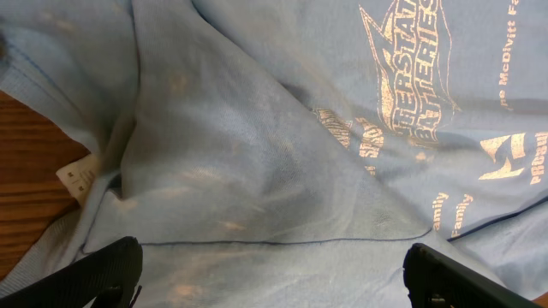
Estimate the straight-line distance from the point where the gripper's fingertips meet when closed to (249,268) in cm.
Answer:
9.3

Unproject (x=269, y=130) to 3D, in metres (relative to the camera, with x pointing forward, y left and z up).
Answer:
(0.153, 0.003, 0.013)

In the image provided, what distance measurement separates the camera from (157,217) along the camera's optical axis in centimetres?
15.1

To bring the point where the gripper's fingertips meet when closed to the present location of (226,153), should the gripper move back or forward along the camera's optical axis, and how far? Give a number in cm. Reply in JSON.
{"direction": "forward", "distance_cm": 5.4}

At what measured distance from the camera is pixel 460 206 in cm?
20.9

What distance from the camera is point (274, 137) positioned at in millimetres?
155

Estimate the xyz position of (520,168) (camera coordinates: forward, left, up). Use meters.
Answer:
(0.215, -0.191, -0.011)

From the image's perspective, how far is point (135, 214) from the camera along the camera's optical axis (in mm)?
147

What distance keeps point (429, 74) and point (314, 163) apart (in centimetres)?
9.4

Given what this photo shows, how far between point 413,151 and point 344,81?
0.230ft

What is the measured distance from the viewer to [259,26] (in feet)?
0.480

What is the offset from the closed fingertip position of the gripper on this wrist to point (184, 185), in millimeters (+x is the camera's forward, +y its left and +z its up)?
(53, 47, 17)

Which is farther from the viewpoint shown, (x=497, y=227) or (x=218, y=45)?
(x=497, y=227)

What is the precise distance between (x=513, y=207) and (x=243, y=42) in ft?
0.805

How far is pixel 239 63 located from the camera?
0.147 metres

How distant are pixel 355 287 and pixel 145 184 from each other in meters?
0.162

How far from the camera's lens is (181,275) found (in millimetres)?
169

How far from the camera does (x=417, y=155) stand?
0.618 feet

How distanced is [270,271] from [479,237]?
0.172 m

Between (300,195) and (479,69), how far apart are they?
14.7 centimetres

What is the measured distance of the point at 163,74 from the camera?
0.462 ft

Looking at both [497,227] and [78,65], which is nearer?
[78,65]

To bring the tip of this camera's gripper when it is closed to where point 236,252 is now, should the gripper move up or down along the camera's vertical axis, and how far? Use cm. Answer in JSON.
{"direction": "down", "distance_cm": 2.8}

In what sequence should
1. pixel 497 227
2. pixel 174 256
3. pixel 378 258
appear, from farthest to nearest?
pixel 497 227
pixel 378 258
pixel 174 256

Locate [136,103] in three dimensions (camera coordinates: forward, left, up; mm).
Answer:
(141, 70, 26)

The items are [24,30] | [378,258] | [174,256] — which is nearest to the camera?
[24,30]

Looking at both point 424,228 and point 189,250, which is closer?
point 189,250
